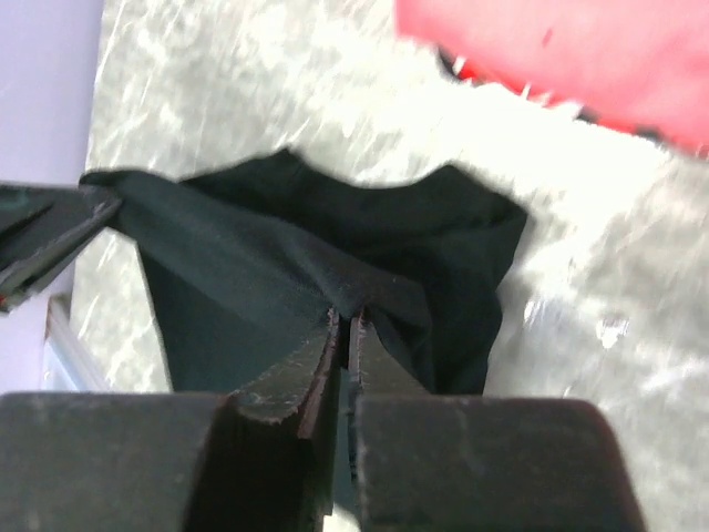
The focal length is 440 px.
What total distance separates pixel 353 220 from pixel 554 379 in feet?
0.44

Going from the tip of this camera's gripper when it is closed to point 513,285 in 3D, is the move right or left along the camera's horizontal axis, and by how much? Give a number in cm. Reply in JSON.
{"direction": "right", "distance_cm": 8.0}

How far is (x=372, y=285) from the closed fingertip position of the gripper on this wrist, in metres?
0.01

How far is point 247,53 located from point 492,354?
0.25 meters

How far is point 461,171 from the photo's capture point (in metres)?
0.22

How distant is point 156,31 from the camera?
0.36m

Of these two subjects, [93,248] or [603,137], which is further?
[93,248]

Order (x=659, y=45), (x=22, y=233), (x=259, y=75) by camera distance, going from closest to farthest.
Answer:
1. (x=659, y=45)
2. (x=22, y=233)
3. (x=259, y=75)

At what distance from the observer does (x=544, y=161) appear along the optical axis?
198mm

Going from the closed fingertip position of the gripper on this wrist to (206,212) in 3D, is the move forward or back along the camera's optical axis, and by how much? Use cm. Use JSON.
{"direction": "forward", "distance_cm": 6.7}

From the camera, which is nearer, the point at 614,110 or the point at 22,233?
the point at 614,110

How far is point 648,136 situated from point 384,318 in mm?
129

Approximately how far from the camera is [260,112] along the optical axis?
0.30 meters

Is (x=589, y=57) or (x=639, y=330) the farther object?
(x=639, y=330)

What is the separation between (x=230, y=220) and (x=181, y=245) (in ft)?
0.13

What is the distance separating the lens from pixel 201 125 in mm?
345

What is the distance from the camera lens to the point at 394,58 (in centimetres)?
23.4

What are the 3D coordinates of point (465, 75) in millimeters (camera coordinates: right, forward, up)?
(49, 207, 90)

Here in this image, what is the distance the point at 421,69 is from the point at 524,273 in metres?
0.12

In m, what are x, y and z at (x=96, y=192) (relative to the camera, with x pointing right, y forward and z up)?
(-0.164, 0.266, 0.044)

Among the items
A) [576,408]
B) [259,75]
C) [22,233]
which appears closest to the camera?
[576,408]

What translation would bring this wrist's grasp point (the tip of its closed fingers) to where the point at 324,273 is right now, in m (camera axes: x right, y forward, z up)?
(-0.009, 0.011, 0.015)

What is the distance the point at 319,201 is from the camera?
26.4cm

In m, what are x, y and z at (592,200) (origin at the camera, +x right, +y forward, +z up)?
(0.100, 0.189, 0.028)

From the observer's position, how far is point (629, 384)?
0.19 m

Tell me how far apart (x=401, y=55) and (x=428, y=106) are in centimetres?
3.2

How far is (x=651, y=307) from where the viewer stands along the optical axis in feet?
0.59
